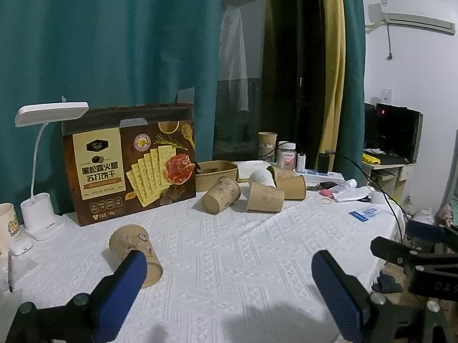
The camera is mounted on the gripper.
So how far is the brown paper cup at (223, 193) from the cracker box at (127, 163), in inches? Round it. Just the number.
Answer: 9
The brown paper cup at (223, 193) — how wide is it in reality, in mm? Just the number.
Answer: 61
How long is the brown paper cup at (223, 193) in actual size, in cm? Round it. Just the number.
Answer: 10
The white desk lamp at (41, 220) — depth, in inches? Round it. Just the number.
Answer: 15
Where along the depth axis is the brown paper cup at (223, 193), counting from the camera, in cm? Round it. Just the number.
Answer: 52
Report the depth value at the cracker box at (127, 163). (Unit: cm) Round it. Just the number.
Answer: 47
